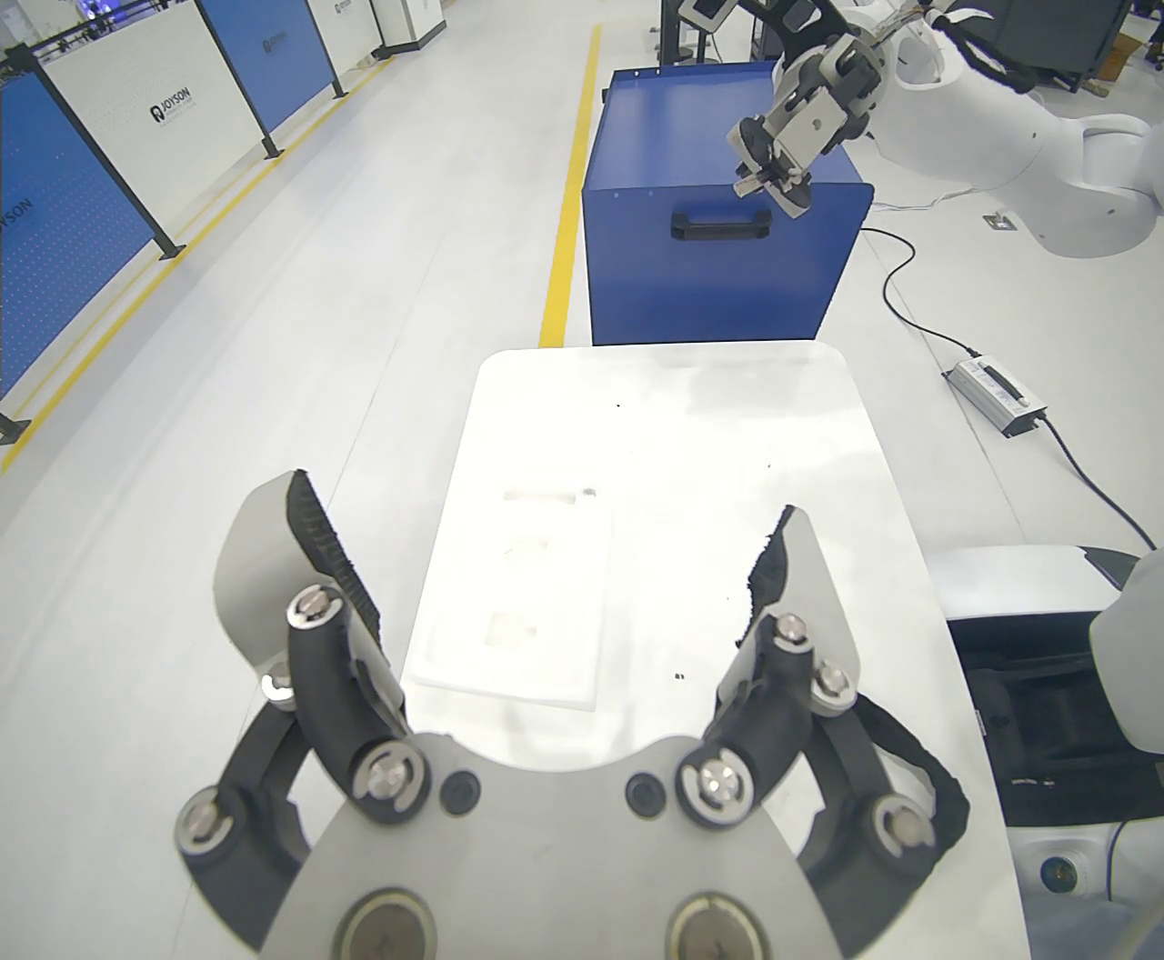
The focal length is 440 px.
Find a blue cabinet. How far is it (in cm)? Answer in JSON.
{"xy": [708, 273], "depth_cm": 69.8}
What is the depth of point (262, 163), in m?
3.354
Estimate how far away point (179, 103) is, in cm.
255.0
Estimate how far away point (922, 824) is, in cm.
6.0
